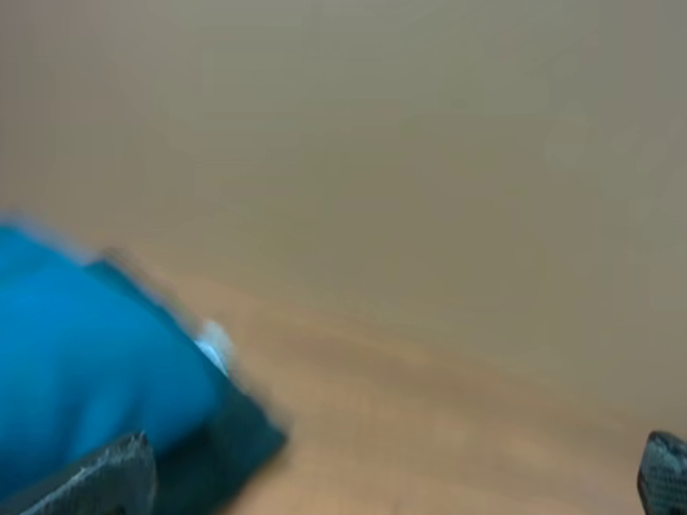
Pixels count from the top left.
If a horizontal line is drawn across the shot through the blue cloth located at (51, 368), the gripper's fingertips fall below it.
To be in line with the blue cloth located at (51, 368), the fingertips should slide 17 cm to the left.
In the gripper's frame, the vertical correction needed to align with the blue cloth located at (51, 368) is 8 cm down.
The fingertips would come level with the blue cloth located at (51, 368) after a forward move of 13 cm.
